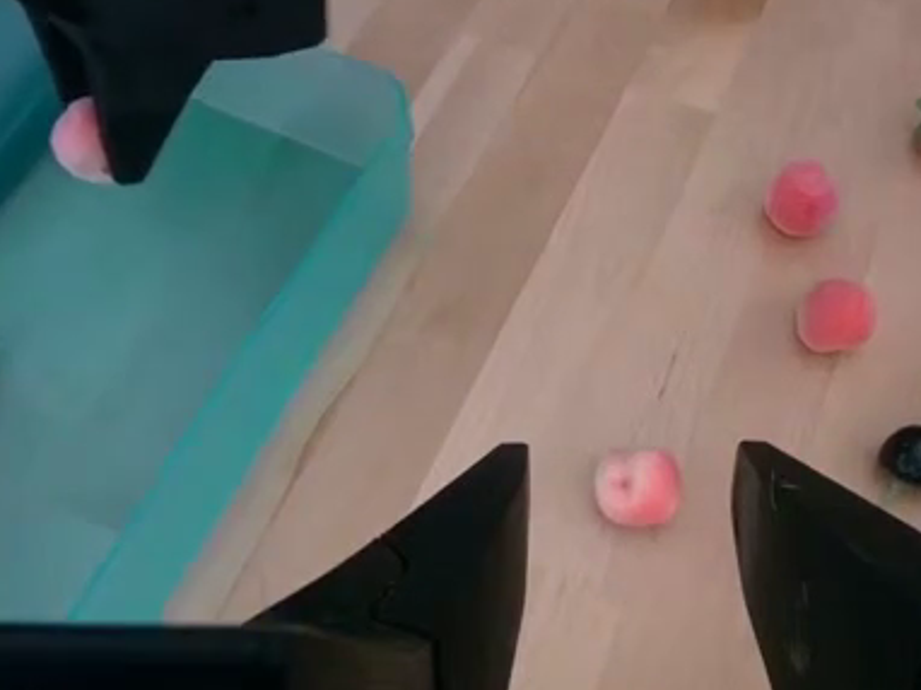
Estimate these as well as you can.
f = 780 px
If the pink fruit at <637, 488> were shoved sideways into the tupperware, which side of the pink fruit at <637, 488> would take the hit, right or left, as the camera sees it? Format: JSON
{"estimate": "left"}

Using top-left origin pixel coordinates, which of the pink fruit at <637, 488> or the tupperware has the minimum vertical coordinate? Format: JSON
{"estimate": "the tupperware"}

Turned upside down, would this picture show the tupperware on the gripper's left? Format: JSON
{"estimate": "no"}

Suppose the planner mirrors the frame horizontally. Which side, left or right, holds the pink fruit at <637, 488>? Format: JSON
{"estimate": "left"}

After applying np.flipud to the image, which would appear higher, the tupperware or the pink fruit at <637, 488>? Format: JSON
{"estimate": "the pink fruit"}

